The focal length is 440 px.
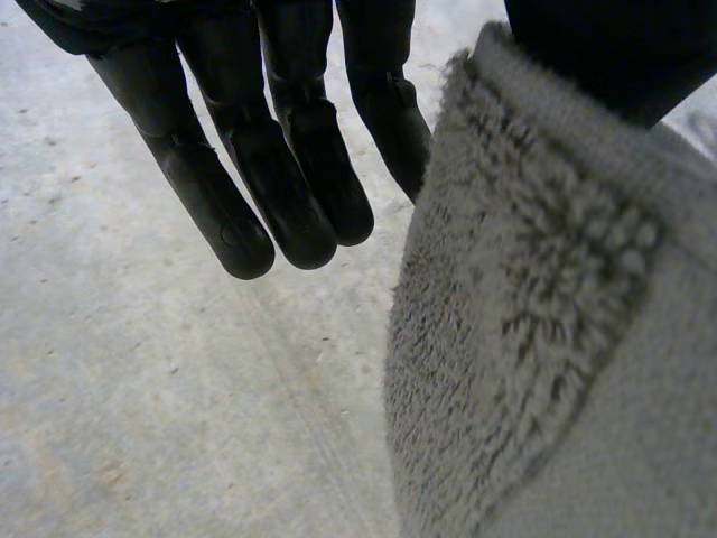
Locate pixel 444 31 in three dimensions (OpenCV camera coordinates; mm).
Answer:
(178, -506, 918)

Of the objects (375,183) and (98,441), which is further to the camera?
(375,183)

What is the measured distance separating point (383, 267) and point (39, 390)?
1.645 ft

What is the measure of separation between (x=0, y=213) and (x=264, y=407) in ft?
1.425

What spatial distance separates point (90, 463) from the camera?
1.763 ft

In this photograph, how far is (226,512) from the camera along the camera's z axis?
574 millimetres

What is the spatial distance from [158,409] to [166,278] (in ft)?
0.579

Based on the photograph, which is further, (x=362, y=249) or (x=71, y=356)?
(x=362, y=249)

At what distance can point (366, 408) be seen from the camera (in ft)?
2.206

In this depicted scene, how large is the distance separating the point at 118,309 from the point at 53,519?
0.254 meters

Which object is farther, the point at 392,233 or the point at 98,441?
the point at 392,233

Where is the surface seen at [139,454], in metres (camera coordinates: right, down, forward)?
(-0.281, 0.232, 0.556)

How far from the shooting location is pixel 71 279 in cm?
57.7

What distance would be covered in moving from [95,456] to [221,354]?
7.50 inches

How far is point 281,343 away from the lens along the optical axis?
649 millimetres

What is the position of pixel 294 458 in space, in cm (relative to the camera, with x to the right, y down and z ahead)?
(-9.2, 26.3, 61.9)

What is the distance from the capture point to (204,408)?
594 mm

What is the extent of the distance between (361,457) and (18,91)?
0.711m

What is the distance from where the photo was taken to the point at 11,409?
1.718ft

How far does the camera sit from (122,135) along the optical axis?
63.0 cm

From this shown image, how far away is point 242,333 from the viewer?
0.633m
